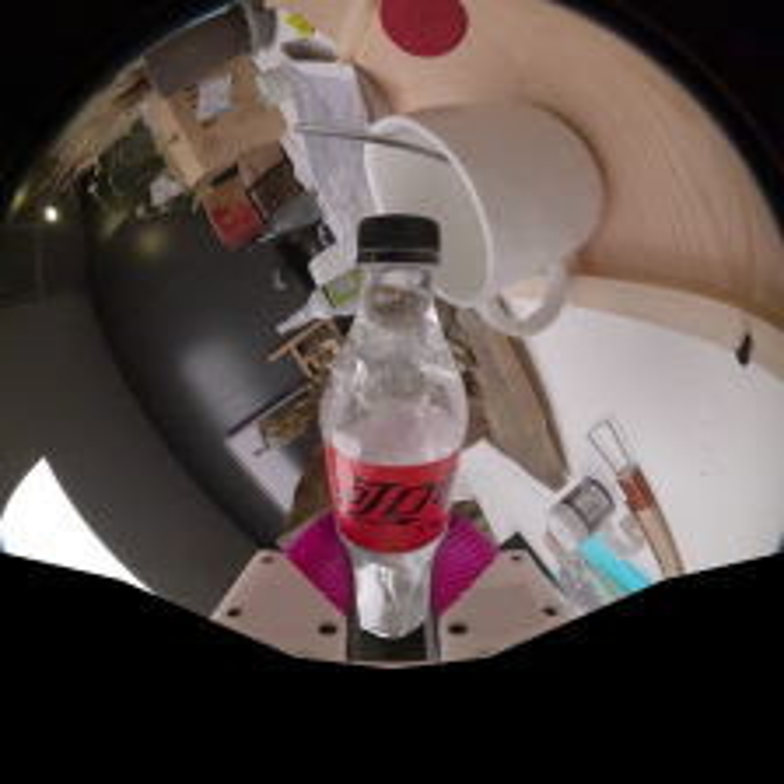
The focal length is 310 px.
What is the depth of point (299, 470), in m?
2.372
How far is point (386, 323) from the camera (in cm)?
8.7
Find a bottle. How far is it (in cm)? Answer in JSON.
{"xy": [393, 404], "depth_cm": 8.3}
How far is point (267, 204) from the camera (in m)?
1.491
